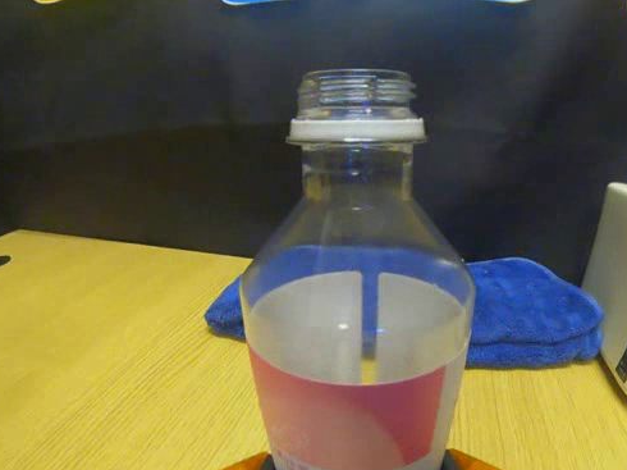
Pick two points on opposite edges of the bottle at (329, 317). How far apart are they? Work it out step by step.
Physical size ≈ 5.3 cm
Endpoints: (243, 317), (471, 317)
Apparent size = 471 - 243 = 228 px
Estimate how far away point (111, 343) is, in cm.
30.4
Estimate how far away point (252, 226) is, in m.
0.51
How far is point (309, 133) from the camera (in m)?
0.09
